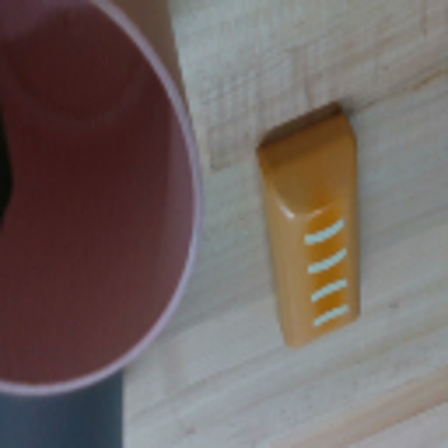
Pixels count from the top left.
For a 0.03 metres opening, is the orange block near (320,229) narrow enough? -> nope
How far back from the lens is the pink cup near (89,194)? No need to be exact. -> approximately 0.15 metres
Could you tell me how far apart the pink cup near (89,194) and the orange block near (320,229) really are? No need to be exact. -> approximately 0.11 metres
